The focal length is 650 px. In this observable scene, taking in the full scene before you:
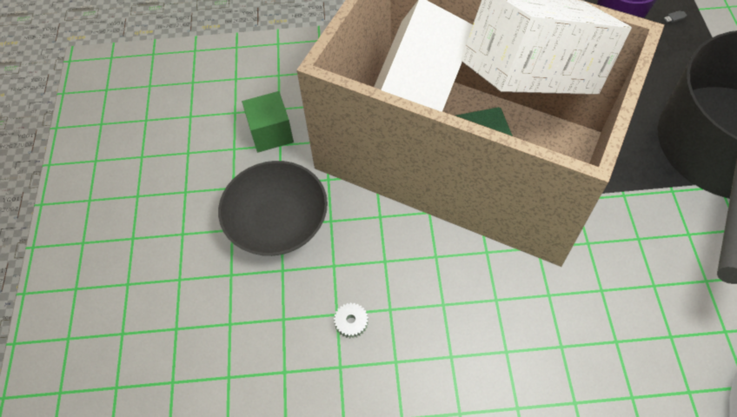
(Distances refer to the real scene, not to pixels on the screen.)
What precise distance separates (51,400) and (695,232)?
692 mm

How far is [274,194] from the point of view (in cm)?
74.0

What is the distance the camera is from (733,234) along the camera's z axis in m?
0.574

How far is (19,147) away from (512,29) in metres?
1.396

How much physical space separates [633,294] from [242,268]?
0.413 metres

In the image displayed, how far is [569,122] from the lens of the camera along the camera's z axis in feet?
2.562

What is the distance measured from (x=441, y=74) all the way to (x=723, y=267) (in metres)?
0.302

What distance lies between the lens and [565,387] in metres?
0.626

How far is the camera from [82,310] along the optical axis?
680mm

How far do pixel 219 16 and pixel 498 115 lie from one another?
1232 millimetres

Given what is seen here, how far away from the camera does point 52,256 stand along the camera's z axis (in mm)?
713

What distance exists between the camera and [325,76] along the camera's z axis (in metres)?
0.608

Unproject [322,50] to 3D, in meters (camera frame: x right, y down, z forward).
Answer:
(-0.044, -0.153, 0.625)

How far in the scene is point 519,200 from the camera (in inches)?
24.51

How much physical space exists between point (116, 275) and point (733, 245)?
608 millimetres

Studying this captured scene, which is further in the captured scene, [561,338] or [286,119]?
[286,119]

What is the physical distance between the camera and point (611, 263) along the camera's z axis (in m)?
0.690

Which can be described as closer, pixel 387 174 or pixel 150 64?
pixel 387 174

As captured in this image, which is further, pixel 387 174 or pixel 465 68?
pixel 465 68

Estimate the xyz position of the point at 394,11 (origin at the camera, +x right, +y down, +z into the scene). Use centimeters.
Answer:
(3.0, -23.3, 76.4)

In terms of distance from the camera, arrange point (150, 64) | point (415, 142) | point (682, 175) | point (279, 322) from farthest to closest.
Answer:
1. point (150, 64)
2. point (682, 175)
3. point (279, 322)
4. point (415, 142)

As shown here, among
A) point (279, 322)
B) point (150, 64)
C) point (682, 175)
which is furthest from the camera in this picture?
point (150, 64)

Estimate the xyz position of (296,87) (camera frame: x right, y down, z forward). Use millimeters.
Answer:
(-92, -155, 825)
